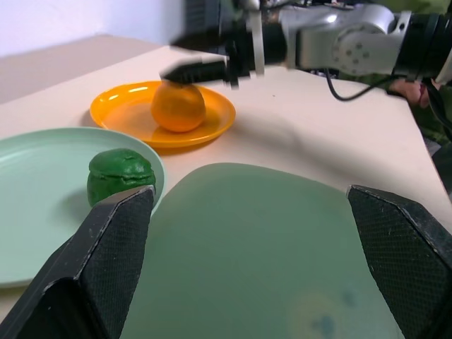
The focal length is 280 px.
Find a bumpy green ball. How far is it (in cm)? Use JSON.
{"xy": [118, 169], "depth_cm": 21.6}
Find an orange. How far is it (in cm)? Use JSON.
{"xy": [178, 106], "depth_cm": 34.1}
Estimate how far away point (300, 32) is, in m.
0.292
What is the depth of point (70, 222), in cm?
23.0
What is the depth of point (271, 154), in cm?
35.4
